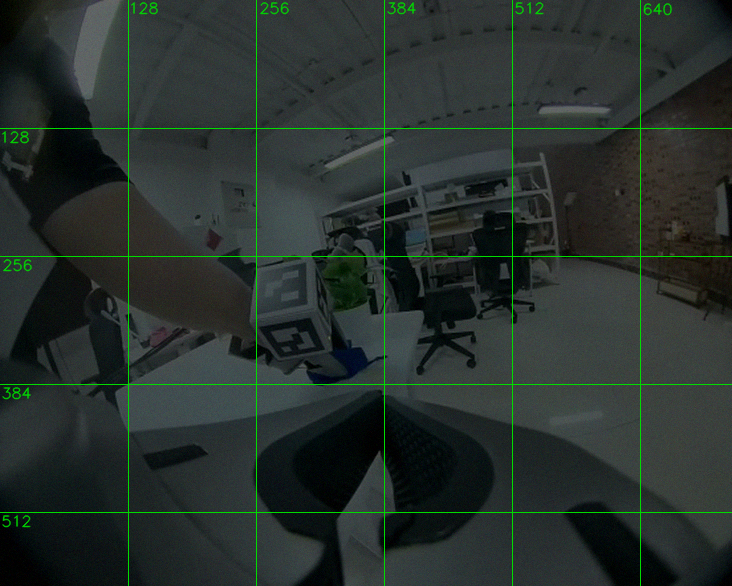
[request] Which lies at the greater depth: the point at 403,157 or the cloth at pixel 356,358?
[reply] point at 403,157
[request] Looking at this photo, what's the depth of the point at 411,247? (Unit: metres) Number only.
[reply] 2.68
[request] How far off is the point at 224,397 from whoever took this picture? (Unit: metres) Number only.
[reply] 0.31
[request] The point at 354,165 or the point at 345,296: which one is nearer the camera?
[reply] point at 345,296
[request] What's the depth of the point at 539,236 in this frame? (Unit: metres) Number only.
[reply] 2.48
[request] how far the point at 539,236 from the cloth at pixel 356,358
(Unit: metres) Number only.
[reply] 3.68
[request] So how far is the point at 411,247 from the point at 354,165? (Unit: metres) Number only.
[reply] 2.42
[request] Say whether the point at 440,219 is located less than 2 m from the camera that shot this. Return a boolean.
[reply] False
